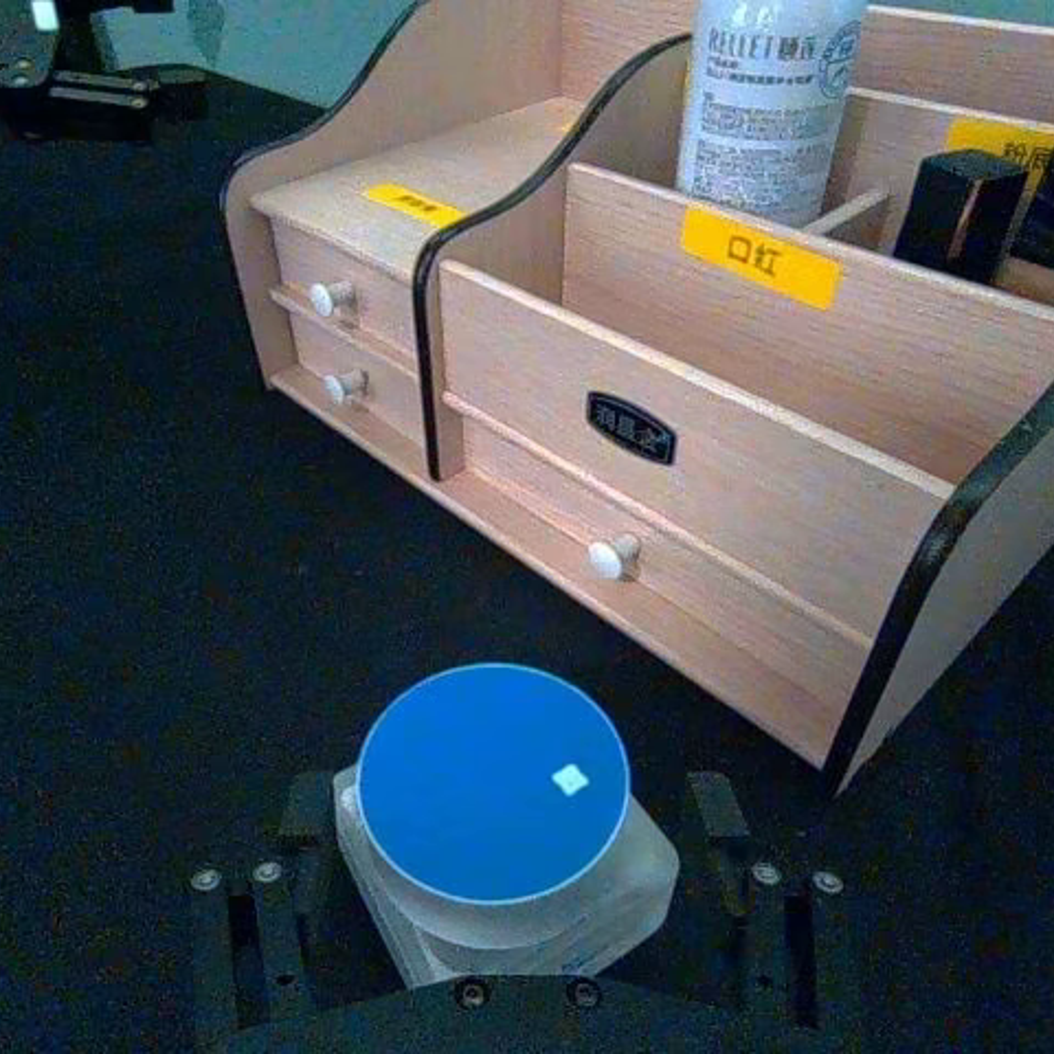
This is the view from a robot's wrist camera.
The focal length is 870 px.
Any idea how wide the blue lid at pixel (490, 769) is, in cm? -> 5.3 cm
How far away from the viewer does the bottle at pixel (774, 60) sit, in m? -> 0.224 m
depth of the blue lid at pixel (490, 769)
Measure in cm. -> 17.2 cm
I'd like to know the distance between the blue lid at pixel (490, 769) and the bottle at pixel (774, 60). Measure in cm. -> 19.4 cm
